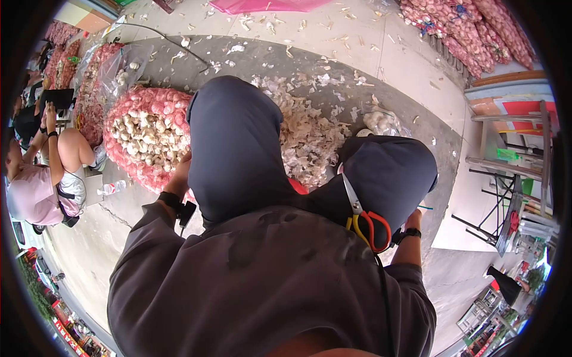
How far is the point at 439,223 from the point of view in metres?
0.902

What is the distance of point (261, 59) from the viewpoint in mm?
736

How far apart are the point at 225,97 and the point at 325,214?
1.060 feet

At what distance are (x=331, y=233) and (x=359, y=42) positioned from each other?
968 millimetres

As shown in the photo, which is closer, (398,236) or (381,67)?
(398,236)

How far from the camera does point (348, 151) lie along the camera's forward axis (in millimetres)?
709

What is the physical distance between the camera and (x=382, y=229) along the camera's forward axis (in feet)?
1.114

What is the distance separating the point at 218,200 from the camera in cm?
34.4

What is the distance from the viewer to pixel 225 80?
0.976ft

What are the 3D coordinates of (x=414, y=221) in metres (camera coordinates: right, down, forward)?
(0.442, 0.152, 0.504)

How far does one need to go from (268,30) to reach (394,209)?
0.946 meters

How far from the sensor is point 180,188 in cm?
40.8

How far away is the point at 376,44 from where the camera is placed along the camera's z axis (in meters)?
0.704

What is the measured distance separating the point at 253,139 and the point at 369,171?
25.4 centimetres

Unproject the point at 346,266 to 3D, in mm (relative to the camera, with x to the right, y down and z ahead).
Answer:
(78, 115, 209)

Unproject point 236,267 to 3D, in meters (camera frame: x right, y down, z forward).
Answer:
(-0.051, 0.094, 0.170)

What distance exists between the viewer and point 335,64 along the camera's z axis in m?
0.745

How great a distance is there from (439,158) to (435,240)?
602mm

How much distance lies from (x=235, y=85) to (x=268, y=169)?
7.15 inches
